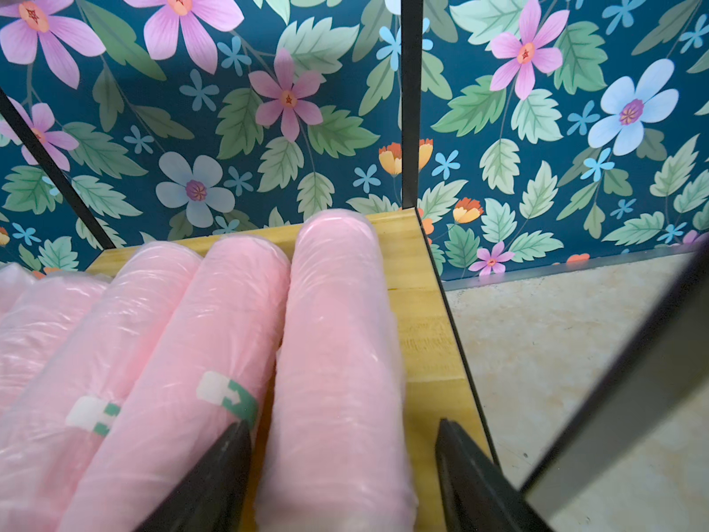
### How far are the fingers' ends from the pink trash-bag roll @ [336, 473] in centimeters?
2

